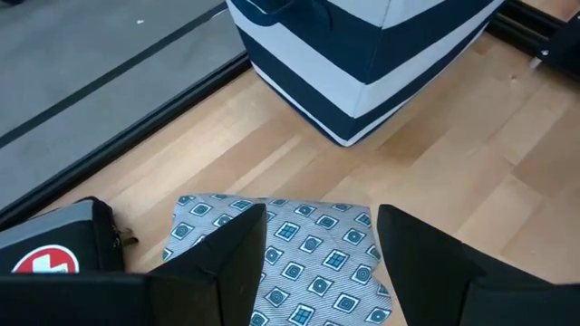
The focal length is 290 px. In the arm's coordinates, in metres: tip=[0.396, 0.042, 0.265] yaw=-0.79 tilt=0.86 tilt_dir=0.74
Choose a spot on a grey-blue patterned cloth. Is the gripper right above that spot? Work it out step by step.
Grey-blue patterned cloth: pixel (313, 266)
Going straight down, the gripper lands at: (293, 286)
Gap right in the picture ≈ 0.019 m
Gap up in the picture ≈ 0.016 m
Picture right, in the arm's axes = (cos(yaw), sin(yaw)) = (cos(-0.79), sin(-0.79)) = (0.704, -0.710)
Picture up, in the arm's axes = (-sin(yaw), cos(yaw)) = (0.710, 0.704)
Move = gap right × picture right + gap up × picture up = 0.019 × (0.704, -0.710) + 0.016 × (0.710, 0.704) = (0.025, -0.002) m
Goal = tip + move = (0.396, 0.042) + (0.025, -0.002) = (0.421, 0.040) m
Length of the move = √(0.025² + (-0.002)²) = 0.025 m
Lined up (within 0.02 m)? 0.025 ≥ 0.02, so no
